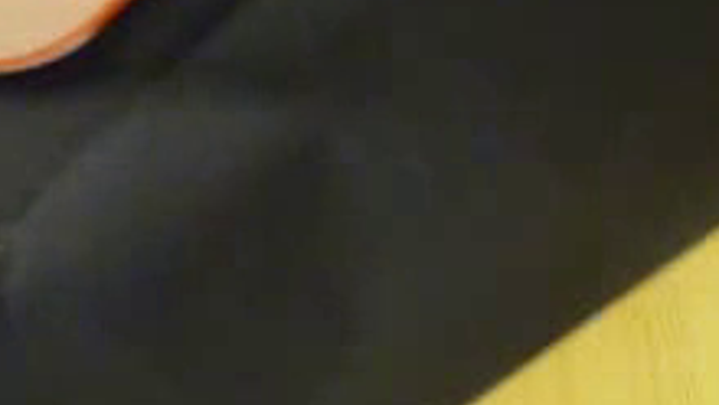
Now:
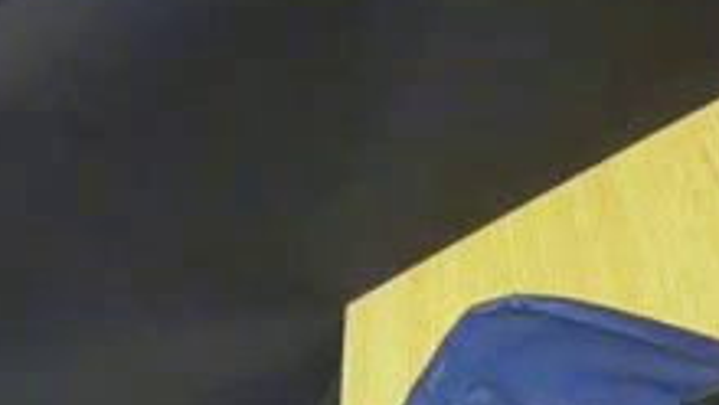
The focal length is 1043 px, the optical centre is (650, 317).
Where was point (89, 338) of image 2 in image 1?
out of view
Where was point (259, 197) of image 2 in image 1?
[256, 374]
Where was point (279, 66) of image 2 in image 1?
[254, 255]
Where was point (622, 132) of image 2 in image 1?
[574, 302]
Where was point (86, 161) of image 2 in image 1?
[105, 341]
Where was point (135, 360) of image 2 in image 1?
out of view
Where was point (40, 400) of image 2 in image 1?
out of view
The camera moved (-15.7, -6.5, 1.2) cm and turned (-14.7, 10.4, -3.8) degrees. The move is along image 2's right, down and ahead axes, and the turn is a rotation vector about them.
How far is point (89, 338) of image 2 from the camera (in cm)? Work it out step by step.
In image 1: out of view, so can't triangulate
Estimated depth: about 61.9 cm
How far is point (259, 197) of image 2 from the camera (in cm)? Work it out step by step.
In image 1: (256, 374)
Lens distortion: too large to triangulate
Estimated depth: about 62.6 cm
